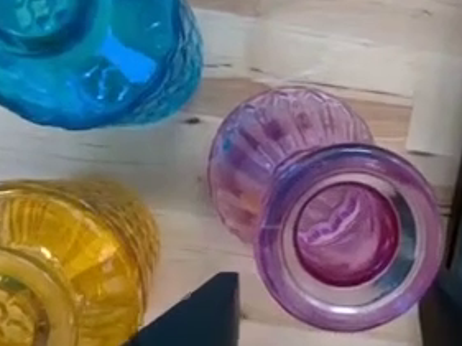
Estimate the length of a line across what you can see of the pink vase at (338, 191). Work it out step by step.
Actual size ≈ 3.1 cm
Endpoints: (259, 271), (381, 149)
Size in pixels = √((381 - 259)² + (271 - 149)²) = 173 px
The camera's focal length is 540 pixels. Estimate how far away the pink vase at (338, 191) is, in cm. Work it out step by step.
Distance from the camera = focal length · actual size / size in pixels = 540 · 3.1 / 173 = 9.7 cm
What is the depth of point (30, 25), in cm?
12.5
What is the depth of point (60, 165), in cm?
23.4
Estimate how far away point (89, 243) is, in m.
0.159
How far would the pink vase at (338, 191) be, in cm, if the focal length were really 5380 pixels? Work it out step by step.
Distance from the camera = focal length · actual size / size in pixels = 5380 · 3.1 / 173 = 96.4 cm
